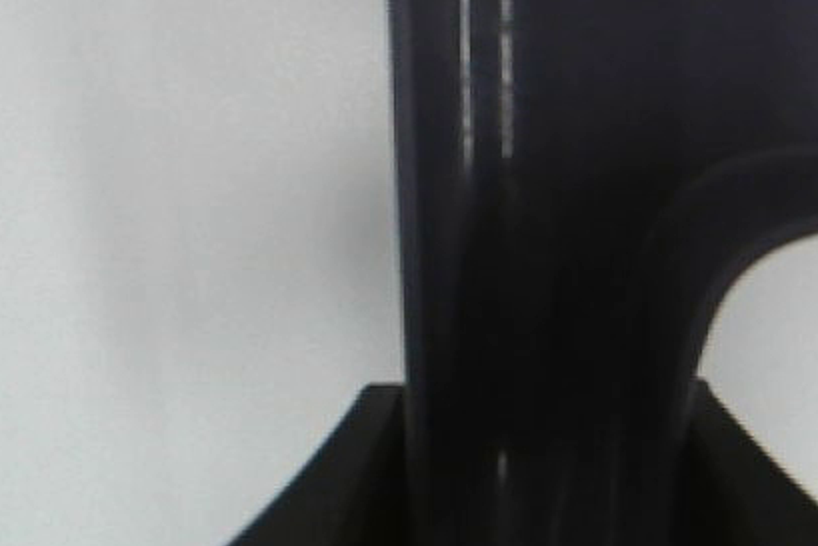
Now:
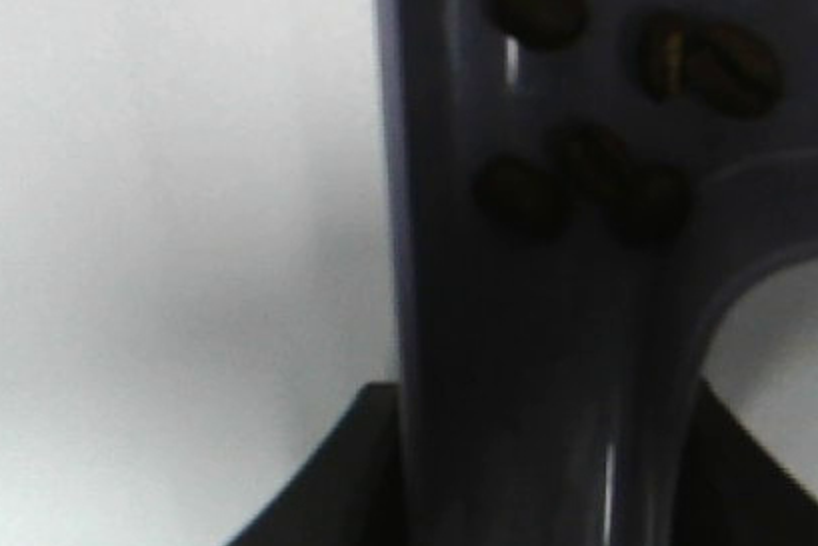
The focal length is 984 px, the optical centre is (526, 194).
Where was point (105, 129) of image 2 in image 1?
[263, 192]
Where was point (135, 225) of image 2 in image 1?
[274, 258]
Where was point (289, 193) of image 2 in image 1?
[380, 236]
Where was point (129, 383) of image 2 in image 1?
[256, 373]
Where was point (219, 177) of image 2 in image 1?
[335, 225]
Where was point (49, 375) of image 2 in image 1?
[200, 368]
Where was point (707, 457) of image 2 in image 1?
on the gripper
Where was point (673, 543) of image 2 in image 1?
on the gripper
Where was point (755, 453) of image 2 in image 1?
on the gripper
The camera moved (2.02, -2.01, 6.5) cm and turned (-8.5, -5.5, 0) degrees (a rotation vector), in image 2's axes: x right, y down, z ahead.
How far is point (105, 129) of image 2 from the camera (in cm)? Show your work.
Same point in image 1: (263, 192)
Lens distortion: small
Corrected for the turn = (263, 192) rotated by (8.5, 5.5, 0) degrees = (360, 46)
Disparity in x = 360 - 105 = 255 px
Pixels from centre = 360 - 526 = -166 px
Depth = (focal length * move right - pixels from centre * move ahead) / disparity = (984 * 2.02 - (-166) * 6.5) / 255 = (1987.68 - (-1079)) / 255 = 3066.68 / 255 = 12.0 cm
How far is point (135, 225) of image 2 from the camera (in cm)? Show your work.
Same point in image 1: (274, 258)
Lens distortion: small
Corrected for the turn = (274, 258) rotated by (8.5, 5.5, 0) degrees = (372, 112)
Disparity in x = 372 - 135 = 237 px
Pixels from centre = 372 - 526 = -154 px
Depth = (focal length * move right - pixels from centre * move ahead) / disparity = (984 * 2.02 - (-154) * 6.5) / 237 = (1987.68 - (-1001)) / 237 = 2988.68 / 237 = 12.6 cm
